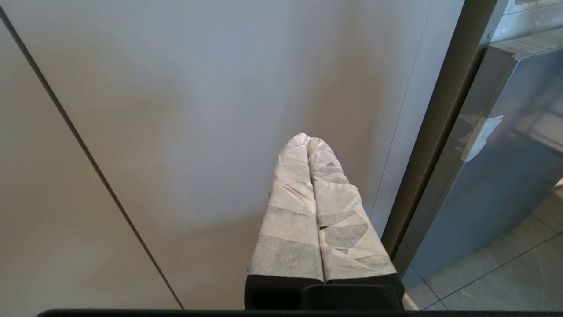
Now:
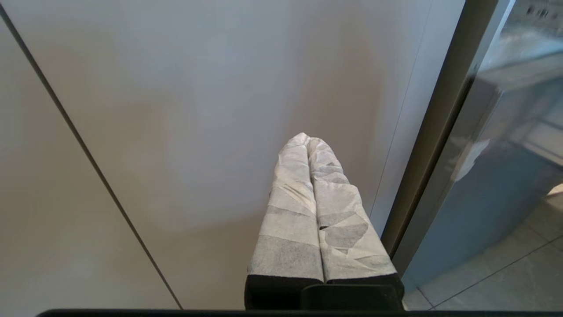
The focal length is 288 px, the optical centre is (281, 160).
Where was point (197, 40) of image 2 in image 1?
out of view
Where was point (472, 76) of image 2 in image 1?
[485, 45]
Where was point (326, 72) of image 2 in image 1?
[328, 35]
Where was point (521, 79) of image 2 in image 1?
[538, 47]
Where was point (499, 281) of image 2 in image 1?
[507, 273]
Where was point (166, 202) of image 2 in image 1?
[156, 179]
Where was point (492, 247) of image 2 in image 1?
[499, 238]
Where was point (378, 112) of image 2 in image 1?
[384, 85]
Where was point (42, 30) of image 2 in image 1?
out of view
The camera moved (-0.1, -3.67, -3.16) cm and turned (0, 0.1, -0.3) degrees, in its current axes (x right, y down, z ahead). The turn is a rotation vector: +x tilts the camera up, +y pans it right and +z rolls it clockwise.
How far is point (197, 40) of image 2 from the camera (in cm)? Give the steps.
Same point in image 1: out of view, so can't triangulate
Estimated depth: about 29.8 cm
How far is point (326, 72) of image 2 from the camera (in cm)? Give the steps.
Same point in image 1: (328, 35)
Lens distortion: small
Without the rotation = (328, 35) rotated by (0, -0.1, 0.3) degrees = (328, 35)
Parallax in y = 35 - 72 = -37 px
Pixels from centre = 35 - 160 = -125 px
Depth = (focal length * move down - pixels from centre * move ahead) / parallax = (288 * (-3.67) - (-125) * (-3.16)) / (-37) = (-1056.96 - 395) / (-37) = -1451.96 / (-37) = 39.2 cm
